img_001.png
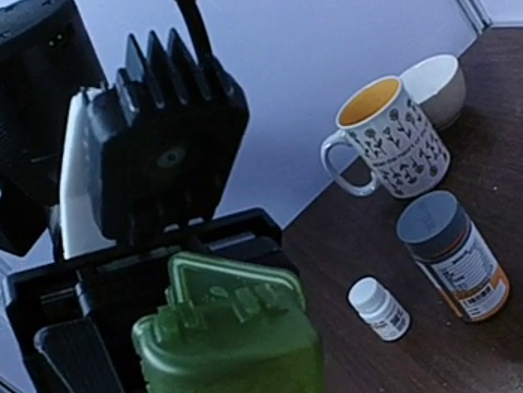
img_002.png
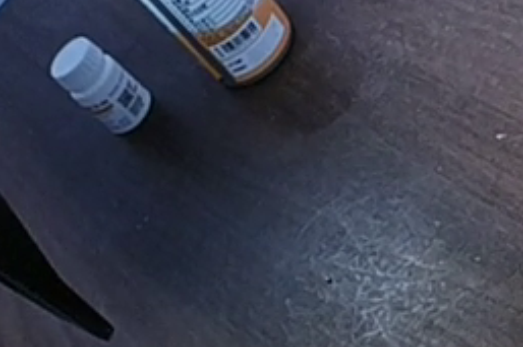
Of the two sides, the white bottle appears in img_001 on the right.
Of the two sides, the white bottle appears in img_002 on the left.
